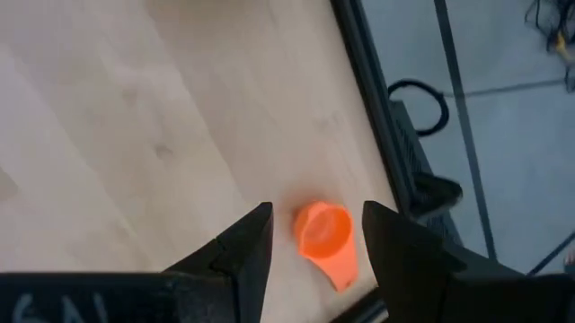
Would you say the spot at <488, 173> lies more than 100 centimeters from where the camera is? Answer yes or no.
yes
Would you say the spot at <484, 264> lies more than 10 centimeters from where the camera is? Answer yes or no.
no
Would you say the spot at <114, 124> lies more than 40 centimeters from where the camera is? Answer yes or no.
no
Would you say the spot at <137, 278> lies more than 2 centimeters from where the camera is? Answer yes or no.
yes
Would you say the spot at <42, 65> lies more than 30 centimeters from where the camera is? Answer yes or no.
no
Would you say the spot at <557, 49> lies more than 110 centimeters from where the camera is? Answer yes or no.
yes
Tell me how far into the scene the spot at <101, 19> sits, measured from the camera.
It's roughly 20.8 centimeters from the lens.
Measure the straight-line distance from the spot at <42, 65> to the spot at <101, 19>.
Estimated: 5.1 centimeters.
